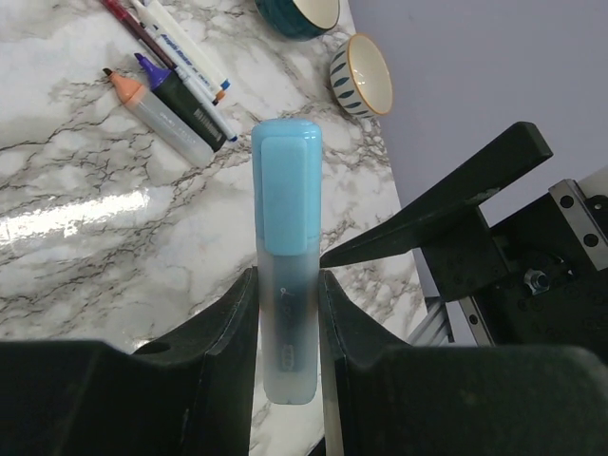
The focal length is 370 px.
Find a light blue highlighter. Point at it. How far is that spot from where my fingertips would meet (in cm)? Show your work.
Where the fingertips would meet: pixel (290, 279), depth ≈ 14.9 cm
Light blue highlighter: pixel (285, 323), depth ≈ 14.3 cm
Forward = object depth − fingertip depth = 14.3 − 14.9 = -0.6 cm
Right of the fingertips ≈ -0.2 cm
Down from the fingertips ≈ 1.6 cm
Distance = √(forward² + right² + down²) = √((-0.6)² + (-0.2)² + 1.6²) = 1.7 cm
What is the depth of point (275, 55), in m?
0.440
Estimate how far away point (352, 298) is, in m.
0.491
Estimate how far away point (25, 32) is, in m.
0.247
